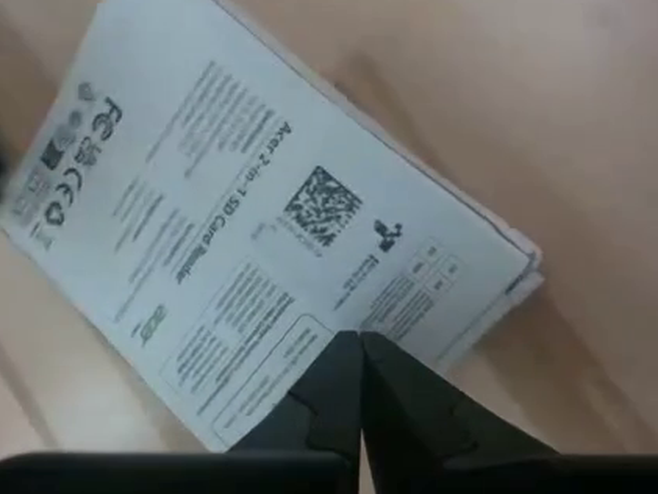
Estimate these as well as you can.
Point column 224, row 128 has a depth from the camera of 11.2 centimetres.
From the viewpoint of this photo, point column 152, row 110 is 11.7 centimetres away.
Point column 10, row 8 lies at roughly 15.3 centimetres from the camera.
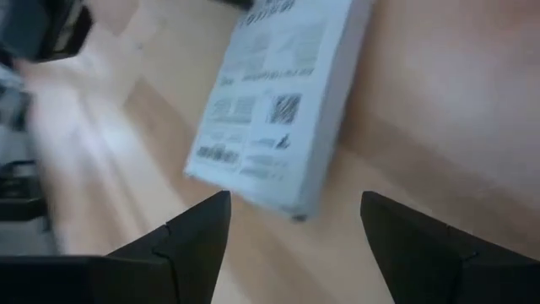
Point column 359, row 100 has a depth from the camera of 12.7 centimetres.
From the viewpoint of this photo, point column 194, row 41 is 21.2 centimetres away.
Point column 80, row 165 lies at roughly 28.1 centimetres from the camera.
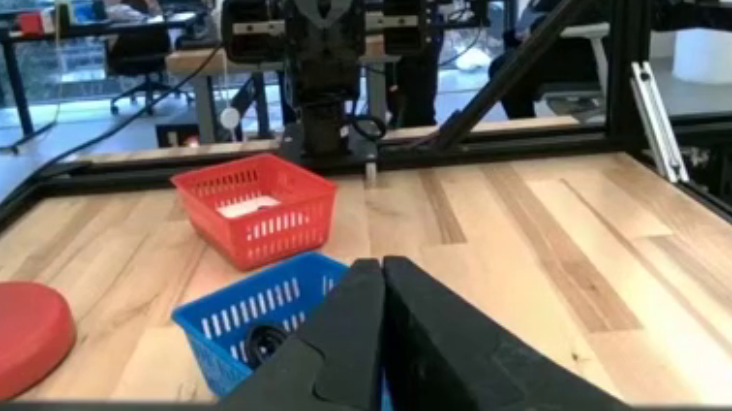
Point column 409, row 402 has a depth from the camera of 8.7 centimetres.
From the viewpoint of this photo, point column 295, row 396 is 6.1 centimetres away.
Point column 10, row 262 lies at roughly 58.7 centimetres from the camera.
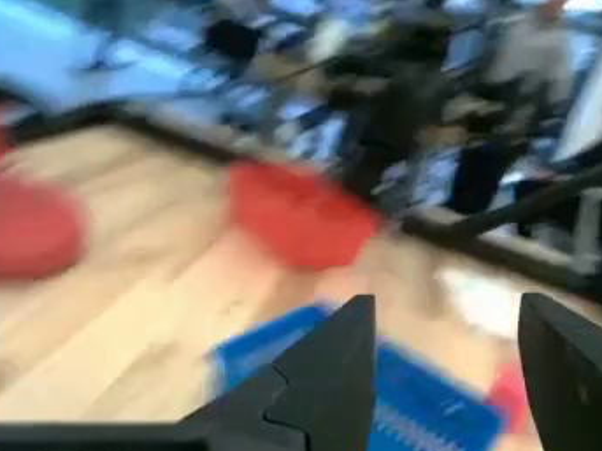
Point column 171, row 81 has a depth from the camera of 380.2 centimetres.
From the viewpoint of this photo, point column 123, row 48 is 397.9 centimetres away.
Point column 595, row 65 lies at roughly 283.4 centimetres from the camera.
